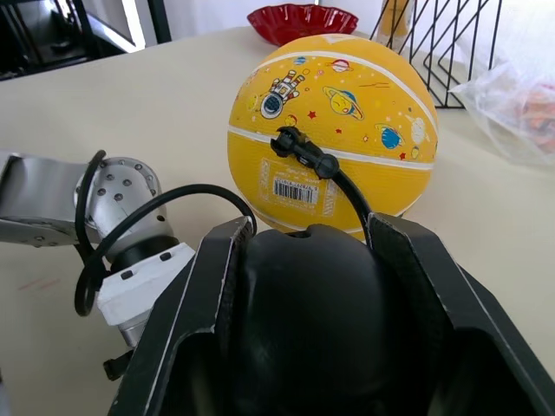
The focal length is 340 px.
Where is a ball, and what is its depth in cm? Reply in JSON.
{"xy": [345, 90], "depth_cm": 21.8}
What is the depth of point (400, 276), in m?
0.075
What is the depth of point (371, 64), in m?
0.225
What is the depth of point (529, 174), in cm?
38.3
